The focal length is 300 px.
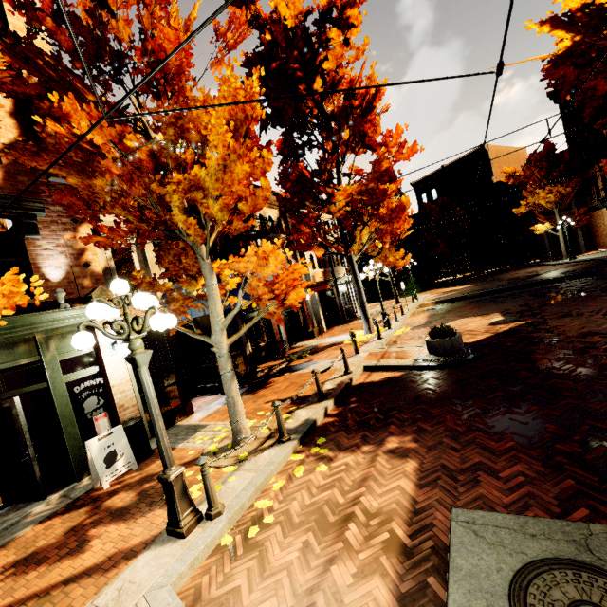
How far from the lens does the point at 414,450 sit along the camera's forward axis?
16.6 feet

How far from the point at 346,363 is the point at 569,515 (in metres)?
6.63

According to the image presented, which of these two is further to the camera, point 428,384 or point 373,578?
point 428,384

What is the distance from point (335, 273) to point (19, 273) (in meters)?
18.2

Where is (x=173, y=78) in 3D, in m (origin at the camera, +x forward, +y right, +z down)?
(5.85, -2.51, -4.34)

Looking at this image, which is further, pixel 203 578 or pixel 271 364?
pixel 271 364

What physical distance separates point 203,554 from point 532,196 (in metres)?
34.7

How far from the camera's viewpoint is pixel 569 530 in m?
3.07

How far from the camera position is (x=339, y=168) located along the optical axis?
14430 mm

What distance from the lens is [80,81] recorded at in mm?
5000

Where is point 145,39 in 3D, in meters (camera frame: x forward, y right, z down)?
(6.19, -3.22, -5.39)

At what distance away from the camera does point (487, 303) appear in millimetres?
16359

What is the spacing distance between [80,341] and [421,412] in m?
6.08

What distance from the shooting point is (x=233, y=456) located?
6141mm

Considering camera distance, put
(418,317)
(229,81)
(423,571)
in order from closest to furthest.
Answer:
(423,571) → (229,81) → (418,317)

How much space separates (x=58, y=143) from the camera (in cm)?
520

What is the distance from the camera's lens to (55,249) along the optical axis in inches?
282

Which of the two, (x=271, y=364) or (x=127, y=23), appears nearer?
(x=127, y=23)

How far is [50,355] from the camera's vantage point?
6.69m

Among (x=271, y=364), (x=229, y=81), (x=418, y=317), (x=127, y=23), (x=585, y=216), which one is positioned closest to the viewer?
(x=229, y=81)

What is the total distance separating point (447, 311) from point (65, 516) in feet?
57.0

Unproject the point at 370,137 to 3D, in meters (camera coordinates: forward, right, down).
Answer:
(11.90, 2.62, -6.53)

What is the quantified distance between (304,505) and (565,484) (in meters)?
3.32
